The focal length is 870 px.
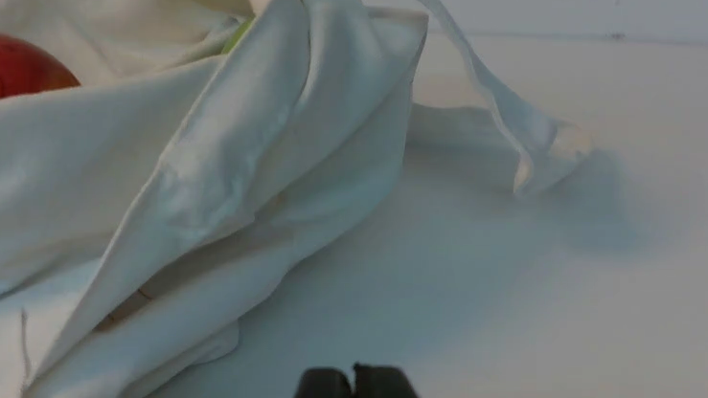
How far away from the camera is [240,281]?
322 millimetres

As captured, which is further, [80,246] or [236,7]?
[236,7]

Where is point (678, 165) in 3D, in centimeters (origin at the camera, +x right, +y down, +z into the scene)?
(18.0, -1.8, 49.5)

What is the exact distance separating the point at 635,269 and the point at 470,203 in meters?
0.085

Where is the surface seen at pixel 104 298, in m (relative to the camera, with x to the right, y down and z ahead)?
(-0.077, 0.031, 0.263)

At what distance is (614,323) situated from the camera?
378 mm

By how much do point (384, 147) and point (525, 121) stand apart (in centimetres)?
8.6

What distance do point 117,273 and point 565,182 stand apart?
0.282m

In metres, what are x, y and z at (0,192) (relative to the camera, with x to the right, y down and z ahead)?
(-0.105, -0.002, 0.253)

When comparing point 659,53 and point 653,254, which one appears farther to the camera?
point 659,53

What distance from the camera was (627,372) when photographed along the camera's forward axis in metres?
0.352

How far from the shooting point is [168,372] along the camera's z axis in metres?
0.325

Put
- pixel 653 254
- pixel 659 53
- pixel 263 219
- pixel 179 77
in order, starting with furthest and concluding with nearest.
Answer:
pixel 659 53
pixel 653 254
pixel 263 219
pixel 179 77

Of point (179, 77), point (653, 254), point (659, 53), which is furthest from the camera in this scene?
point (659, 53)

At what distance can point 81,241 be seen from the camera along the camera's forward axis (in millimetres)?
276

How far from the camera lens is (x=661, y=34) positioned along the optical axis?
2.134 ft

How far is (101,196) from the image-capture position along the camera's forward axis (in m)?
0.266

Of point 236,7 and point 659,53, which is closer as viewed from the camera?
point 236,7

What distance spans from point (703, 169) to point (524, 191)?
127mm

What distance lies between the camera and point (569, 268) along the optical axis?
40.7cm

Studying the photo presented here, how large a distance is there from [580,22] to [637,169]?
195mm

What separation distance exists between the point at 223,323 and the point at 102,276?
0.250 ft

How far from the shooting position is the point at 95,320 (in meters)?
0.267
